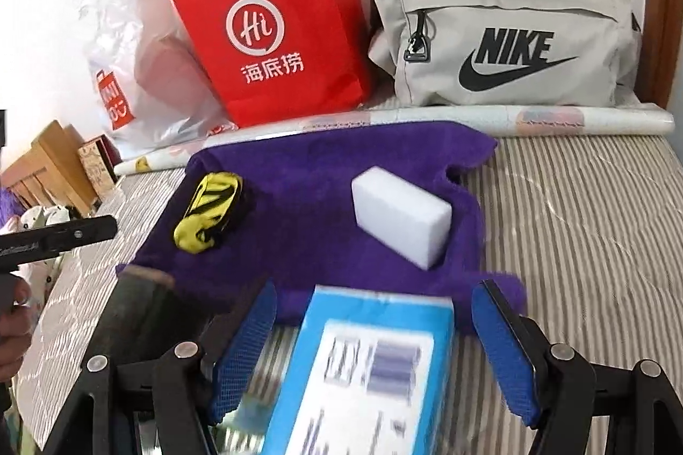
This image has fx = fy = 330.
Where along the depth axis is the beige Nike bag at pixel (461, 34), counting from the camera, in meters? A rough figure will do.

about 0.33 m

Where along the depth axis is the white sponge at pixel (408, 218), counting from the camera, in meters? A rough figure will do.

about 0.24 m

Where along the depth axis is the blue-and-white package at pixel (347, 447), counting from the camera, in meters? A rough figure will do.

about 0.13 m

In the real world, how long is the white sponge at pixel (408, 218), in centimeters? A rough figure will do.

about 9 cm

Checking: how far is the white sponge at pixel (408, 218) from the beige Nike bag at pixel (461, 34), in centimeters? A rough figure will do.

about 23 cm

